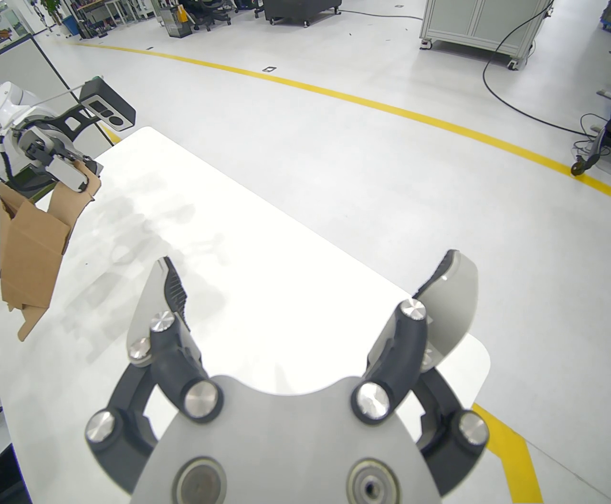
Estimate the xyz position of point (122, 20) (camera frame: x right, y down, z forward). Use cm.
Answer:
(-259.4, -312.4, 294.3)

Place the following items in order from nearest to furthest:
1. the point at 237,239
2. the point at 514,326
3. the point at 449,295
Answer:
the point at 449,295, the point at 237,239, the point at 514,326

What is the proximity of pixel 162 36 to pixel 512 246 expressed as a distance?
4134 mm

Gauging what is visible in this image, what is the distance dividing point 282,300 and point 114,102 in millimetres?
371

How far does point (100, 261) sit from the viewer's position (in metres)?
0.438

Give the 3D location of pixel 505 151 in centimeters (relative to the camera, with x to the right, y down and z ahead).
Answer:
(126.3, -53.2, 133.2)

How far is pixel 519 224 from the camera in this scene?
3.436 feet

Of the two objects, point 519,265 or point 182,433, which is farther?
point 519,265

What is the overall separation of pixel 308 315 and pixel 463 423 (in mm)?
290

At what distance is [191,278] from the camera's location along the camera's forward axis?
399 mm

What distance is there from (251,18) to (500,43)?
3281 mm

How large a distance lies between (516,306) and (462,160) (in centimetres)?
88.1

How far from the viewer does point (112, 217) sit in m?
0.494

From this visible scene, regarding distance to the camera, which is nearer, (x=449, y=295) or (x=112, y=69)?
(x=449, y=295)

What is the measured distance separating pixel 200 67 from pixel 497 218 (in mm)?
2947

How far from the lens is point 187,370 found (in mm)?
68

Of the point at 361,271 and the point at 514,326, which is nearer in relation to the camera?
the point at 361,271

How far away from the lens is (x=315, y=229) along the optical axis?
3.793 ft

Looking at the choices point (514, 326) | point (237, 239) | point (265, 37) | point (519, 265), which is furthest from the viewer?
point (265, 37)

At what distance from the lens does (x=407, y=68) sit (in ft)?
6.774

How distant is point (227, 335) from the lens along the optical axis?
0.340m

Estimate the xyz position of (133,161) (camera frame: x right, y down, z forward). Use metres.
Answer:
(-0.450, -0.202, 0.591)

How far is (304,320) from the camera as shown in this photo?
339mm
